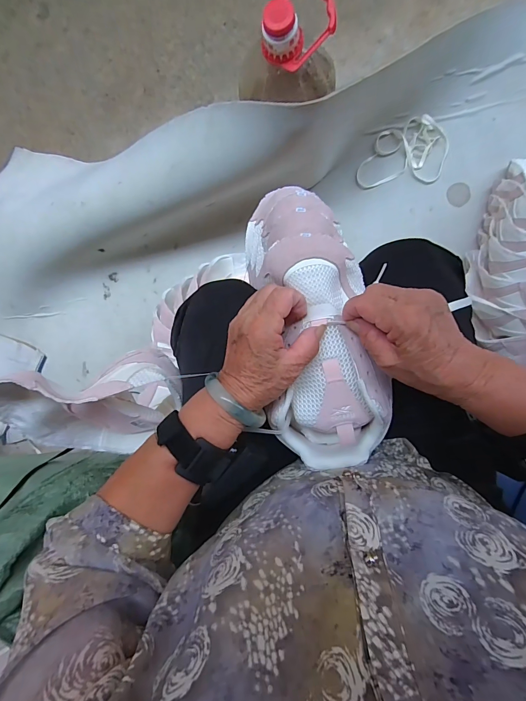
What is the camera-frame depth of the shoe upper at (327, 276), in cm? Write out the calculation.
Edge pixels: (300, 187), (338, 469)
Real span parallel to the image plane ≈ 28.5 cm
Apparent span = √((338 - 300)² + (469 - 187)²) = 285 px
Focal length ≈ 340 px
Depth = focal length × real span / apparent span = 340 × 28.5 / 285 = 34.0 cm
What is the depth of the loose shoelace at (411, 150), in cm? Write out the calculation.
Edge pixels: (357, 168), (442, 168)
Real span parallel to the image plane ≈ 18.4 cm
Apparent span = 442 - 357 = 85 px
Depth = focal length × real span / apparent span = 340 × 18.4 / 85 = 73.6 cm
